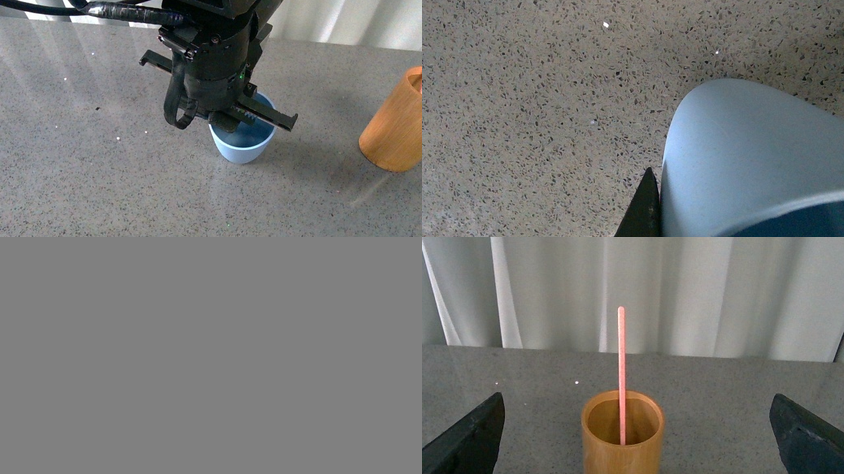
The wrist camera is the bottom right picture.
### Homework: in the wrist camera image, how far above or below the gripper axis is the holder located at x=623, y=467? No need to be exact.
19 cm down

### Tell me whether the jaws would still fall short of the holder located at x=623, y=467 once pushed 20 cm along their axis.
no

